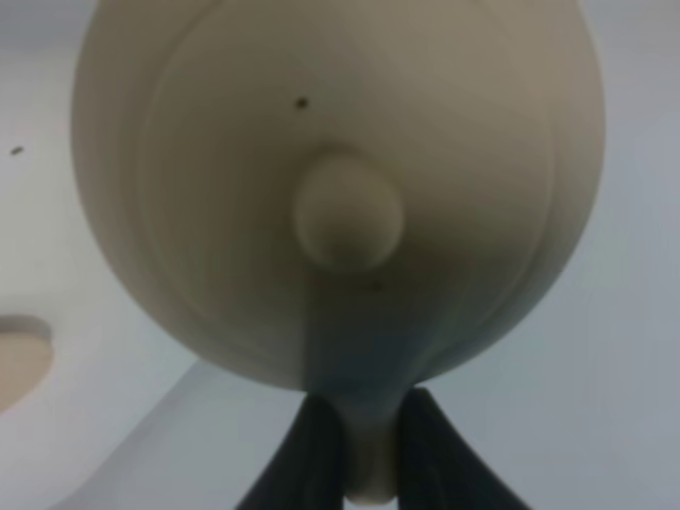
Q1. distance camera point <626, 325>
Tell me briefly.
A1. Measured from the camera, point <626, 325> is 410 mm away.

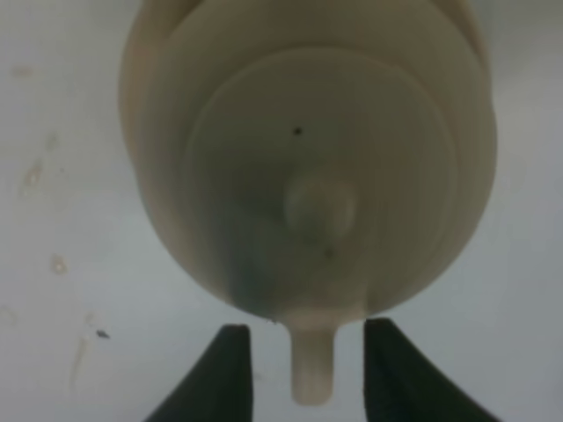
Q2. distance camera point <466, 323>
Tell me briefly.
A2. Measured from the camera, point <466, 323> is 209 mm away.

